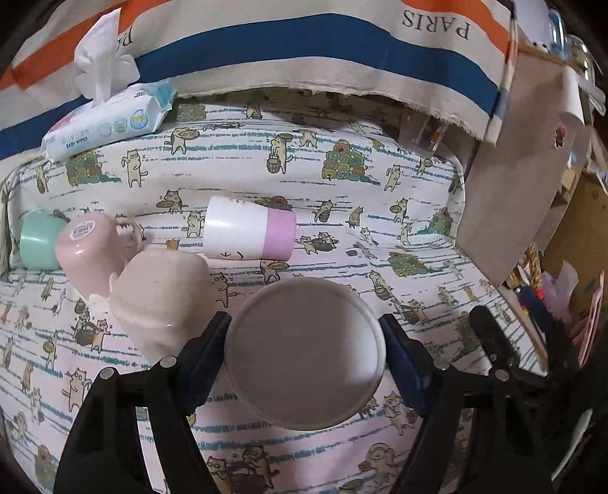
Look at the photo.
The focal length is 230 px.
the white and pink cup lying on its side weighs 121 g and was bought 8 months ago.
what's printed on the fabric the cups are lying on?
it has little cartoon cats and broken blue-green lines on a white background.
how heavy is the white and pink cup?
121 g
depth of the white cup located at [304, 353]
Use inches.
3.6in
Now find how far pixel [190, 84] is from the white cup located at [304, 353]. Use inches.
15.0in
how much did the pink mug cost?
can't tell from the photo
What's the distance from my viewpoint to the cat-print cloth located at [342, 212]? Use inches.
15.5in
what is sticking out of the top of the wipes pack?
a white wipe
